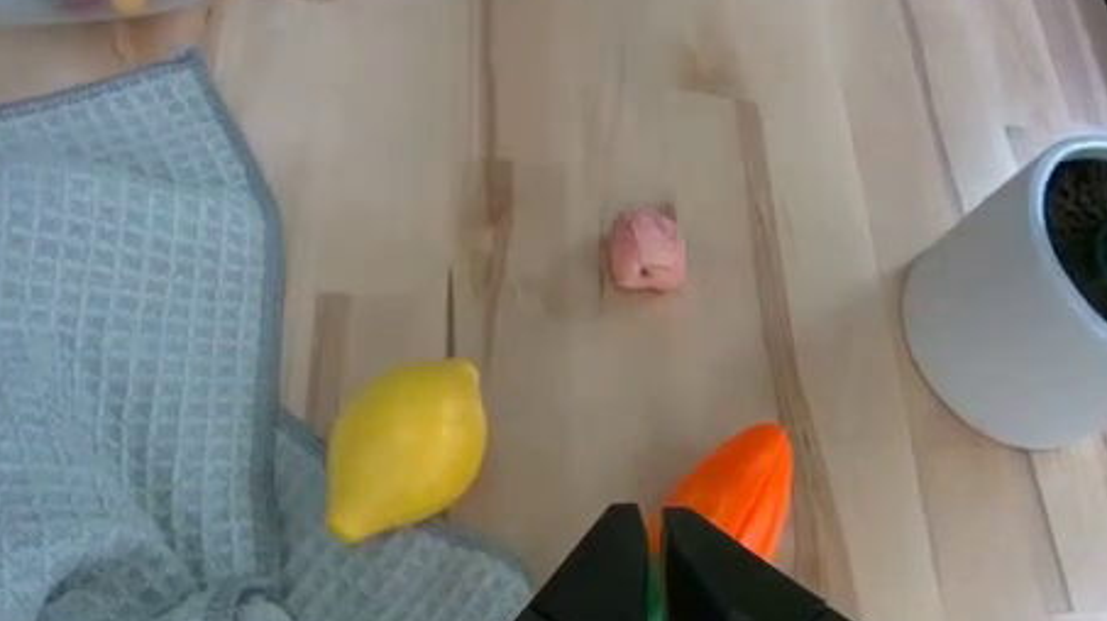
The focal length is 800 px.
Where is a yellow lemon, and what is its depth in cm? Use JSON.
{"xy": [406, 441], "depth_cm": 22.1}
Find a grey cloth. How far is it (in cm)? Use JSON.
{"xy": [79, 556], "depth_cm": 17.2}
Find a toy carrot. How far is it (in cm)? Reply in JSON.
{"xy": [736, 487], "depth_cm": 24.1}
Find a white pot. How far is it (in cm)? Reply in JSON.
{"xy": [1034, 370], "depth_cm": 27.6}
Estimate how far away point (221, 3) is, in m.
0.300
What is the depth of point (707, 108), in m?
0.340
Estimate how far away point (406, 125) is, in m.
0.299
